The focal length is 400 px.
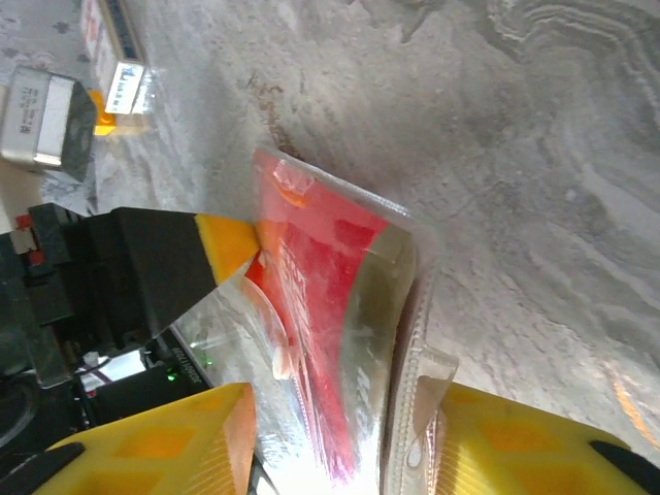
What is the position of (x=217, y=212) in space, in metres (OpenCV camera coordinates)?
(-0.073, -0.022, 0.256)

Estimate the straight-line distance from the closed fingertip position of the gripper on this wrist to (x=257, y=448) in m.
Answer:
0.209

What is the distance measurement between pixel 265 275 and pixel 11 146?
0.114m

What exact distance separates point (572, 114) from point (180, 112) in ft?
0.795

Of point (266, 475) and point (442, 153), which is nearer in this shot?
point (442, 153)

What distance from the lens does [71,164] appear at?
0.171 metres

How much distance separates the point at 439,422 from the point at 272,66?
171 millimetres

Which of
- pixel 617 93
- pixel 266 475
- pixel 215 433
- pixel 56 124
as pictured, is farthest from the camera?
pixel 266 475

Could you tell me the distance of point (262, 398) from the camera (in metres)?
0.253

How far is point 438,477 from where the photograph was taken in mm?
76

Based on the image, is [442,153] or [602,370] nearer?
[602,370]

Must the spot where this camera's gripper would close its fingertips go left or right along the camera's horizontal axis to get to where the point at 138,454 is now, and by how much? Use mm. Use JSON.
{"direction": "left", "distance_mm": 34}

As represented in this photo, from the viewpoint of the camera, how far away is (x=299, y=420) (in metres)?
0.221

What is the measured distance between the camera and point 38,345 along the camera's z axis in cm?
13.4

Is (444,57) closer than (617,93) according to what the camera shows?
No

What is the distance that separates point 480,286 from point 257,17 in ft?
0.528

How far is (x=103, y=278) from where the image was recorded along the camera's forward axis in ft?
0.476

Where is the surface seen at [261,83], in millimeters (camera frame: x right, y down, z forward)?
(-35, -81, 198)

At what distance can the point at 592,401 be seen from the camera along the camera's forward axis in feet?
0.359

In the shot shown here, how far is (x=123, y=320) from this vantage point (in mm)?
147

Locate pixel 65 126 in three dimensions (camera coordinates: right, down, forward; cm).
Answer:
(-10.9, -5.0, 16.3)

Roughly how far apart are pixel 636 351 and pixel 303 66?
0.508 feet

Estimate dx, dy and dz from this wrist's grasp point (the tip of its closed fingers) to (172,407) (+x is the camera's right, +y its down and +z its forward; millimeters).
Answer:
(-32, -5, -16)

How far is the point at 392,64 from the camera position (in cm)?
13.9

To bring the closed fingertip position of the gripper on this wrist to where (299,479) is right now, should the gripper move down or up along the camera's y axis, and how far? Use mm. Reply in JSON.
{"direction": "down", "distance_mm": 101}

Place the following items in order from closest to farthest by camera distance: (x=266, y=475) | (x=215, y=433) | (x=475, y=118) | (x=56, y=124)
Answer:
(x=215, y=433)
(x=475, y=118)
(x=56, y=124)
(x=266, y=475)

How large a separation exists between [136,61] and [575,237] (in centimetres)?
31.8
